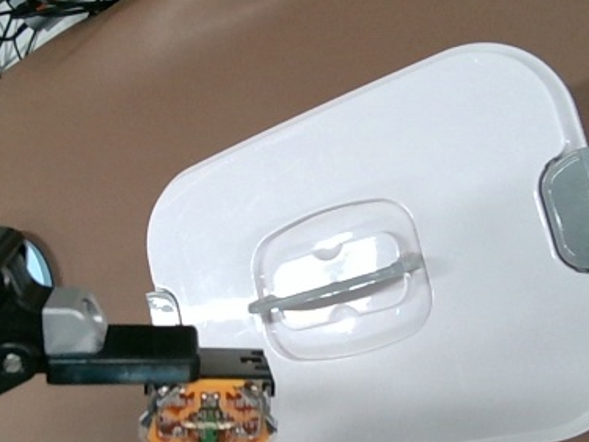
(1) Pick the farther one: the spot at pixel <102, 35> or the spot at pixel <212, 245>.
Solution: The spot at pixel <102, 35>.
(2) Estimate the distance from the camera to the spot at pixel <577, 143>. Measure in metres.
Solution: 0.34 meters.
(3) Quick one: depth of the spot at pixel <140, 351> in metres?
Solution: 0.24 meters.
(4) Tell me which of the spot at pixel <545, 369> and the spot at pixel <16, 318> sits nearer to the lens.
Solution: The spot at pixel <16, 318>.
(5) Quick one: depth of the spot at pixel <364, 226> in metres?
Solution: 0.39 meters.
